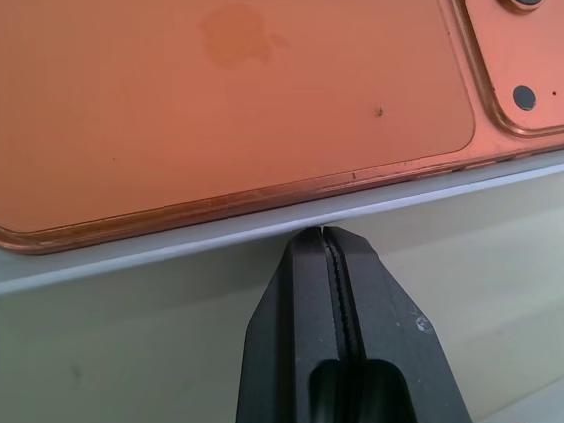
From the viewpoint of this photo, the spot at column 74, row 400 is 9 centimetres away.
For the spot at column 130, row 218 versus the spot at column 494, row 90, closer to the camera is the spot at column 130, row 218.
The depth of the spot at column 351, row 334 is 6 centimetres.
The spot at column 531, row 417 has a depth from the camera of 11 centimetres.
